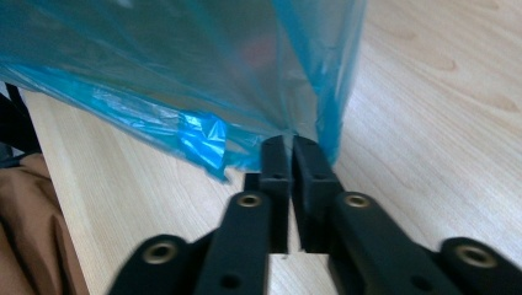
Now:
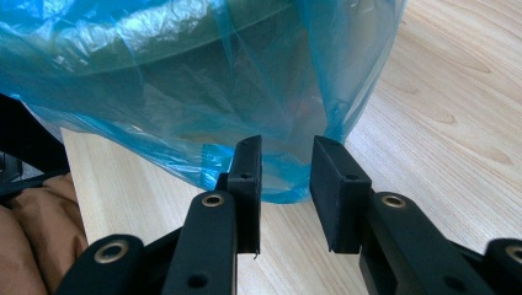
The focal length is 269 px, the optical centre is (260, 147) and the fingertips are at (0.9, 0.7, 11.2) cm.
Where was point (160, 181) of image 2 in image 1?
[136, 152]
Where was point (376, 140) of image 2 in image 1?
[368, 94]
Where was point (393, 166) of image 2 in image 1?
[386, 121]
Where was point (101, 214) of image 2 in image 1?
[76, 190]
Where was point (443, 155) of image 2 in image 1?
[442, 105]
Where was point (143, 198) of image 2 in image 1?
[119, 171]
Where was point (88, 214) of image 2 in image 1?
[62, 191]
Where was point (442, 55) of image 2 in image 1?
out of view
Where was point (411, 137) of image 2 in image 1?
[407, 87]
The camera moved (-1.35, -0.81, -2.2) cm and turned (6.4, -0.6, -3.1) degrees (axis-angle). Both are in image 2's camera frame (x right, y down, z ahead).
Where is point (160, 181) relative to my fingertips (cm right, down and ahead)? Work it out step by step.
In image 1: (136, 152)
Lens distortion: small
Corrected for the turn = (136, 152) rotated by (-6.4, 0.6, 3.1) degrees = (138, 175)
Parallax in x = 138 - 160 = -22 px
Pixels from centre = 138 - 260 = -122 px
Depth = (focal length * move right - pixels from centre * move ahead) / parallax = (269 * (-1.35) - (-122) * (-2.2)) / (-22) = (-363.15 - 268.4) / (-22) = -631.55 / (-22) = 28.7 cm
Right of the camera = (x - centre x) * depth / focal length = (160 - 260) * 28.7 / 269 = -10.7 cm
Down from the camera = (y - centre y) * depth / focal length = (181 - 147) * 28.7 / 269 = 3.6 cm
From the fingertips = (right, down, depth) - fingertips = (-10.7, 3.6, 28.7) - (0.9, 0.7, 11.2) = (-11.6, 2.9, 17.5) cm
If I closed now, would that point be between the fingertips? no
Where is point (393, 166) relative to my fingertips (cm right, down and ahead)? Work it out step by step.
In image 1: (386, 121)
Lens distortion: small
Corrected for the turn = (386, 121) rotated by (-6.4, 0.6, 3.1) degrees = (389, 158)
Parallax in y = 158 - 166 = -8 px, too small to triangulate
Depth ≈ 23.1 cm
Right of the camera = (x - centre x) * depth / focal length = (393 - 260) * 23.1 / 269 = 11.4 cm
Down from the camera = (y - centre y) * depth / focal length = (166 - 147) * 23.1 / 269 = 1.6 cm
From the fingertips = (right, down, depth) - fingertips = (11.4, 1.6, 23.1) - (0.9, 0.7, 11.2) = (10.5, 0.9, 11.9) cm
If I closed now, would that point be between the fingertips? no
